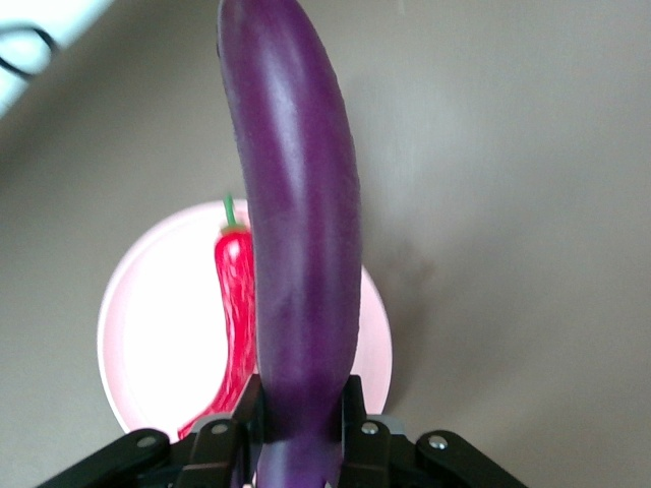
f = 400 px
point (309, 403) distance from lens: 144 mm
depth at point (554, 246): 258 mm
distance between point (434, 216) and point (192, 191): 169 mm
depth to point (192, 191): 279 mm
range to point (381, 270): 270 mm
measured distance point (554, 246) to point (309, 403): 202 mm
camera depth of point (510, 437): 268 mm
